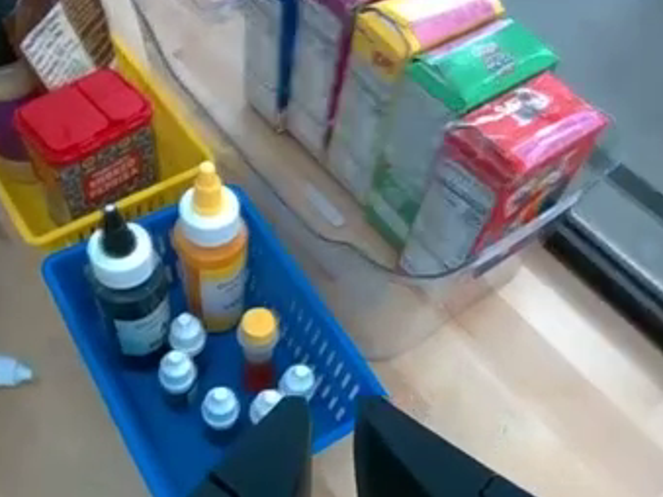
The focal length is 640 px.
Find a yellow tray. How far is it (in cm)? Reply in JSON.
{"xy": [180, 149], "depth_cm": 37.9}
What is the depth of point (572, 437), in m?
0.354
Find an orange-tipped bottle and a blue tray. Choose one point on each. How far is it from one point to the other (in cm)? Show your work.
Orange-tipped bottle: at (212, 229), depth ≈ 28.5 cm
Blue tray: at (173, 451), depth ≈ 33.1 cm
Gap in the image plane ≈ 11.1 cm
Depth gap = 33.1 - 28.5 = 4.6 cm
Total distance = √(gap in the image plane² + depth gap²) = √(11.1² + 4.6²) = 12.0 cm
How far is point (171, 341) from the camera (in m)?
0.325
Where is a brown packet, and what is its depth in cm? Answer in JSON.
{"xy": [59, 24], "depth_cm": 34.2}
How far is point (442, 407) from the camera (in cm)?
35.7
